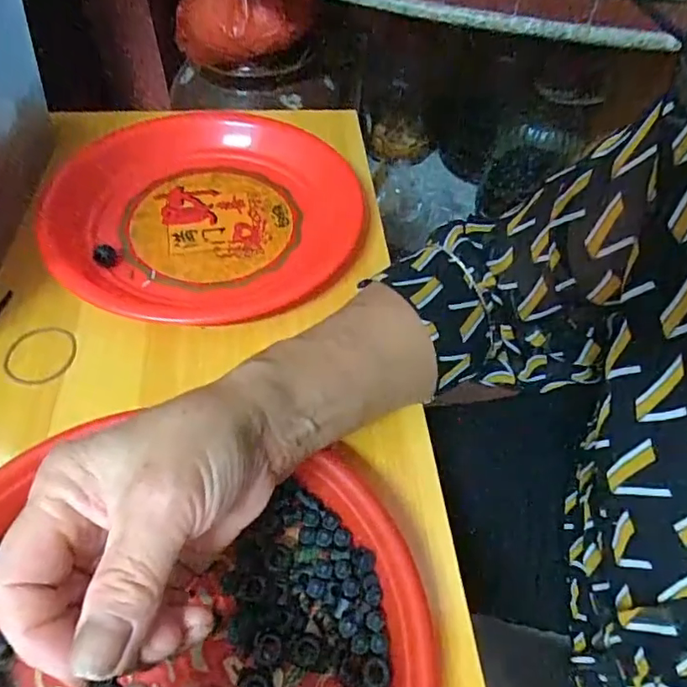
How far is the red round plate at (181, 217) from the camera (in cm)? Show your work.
Edges: (36, 217), (365, 217)
Real size ~ 25.1 cm
Size in the image = 365 - 36 = 329 px
Focal length ~ 550 px
Depth = focal length * real size / size in the image = 550 * 25.1 / 329 = 42.0 cm
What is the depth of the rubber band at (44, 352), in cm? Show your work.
Edges: (4, 356), (76, 356)
Real size ~ 4.5 cm
Size in the image = 76 - 4 = 72 px
Depth = focal length * real size / size in the image = 550 * 4.5 / 72 = 34.4 cm
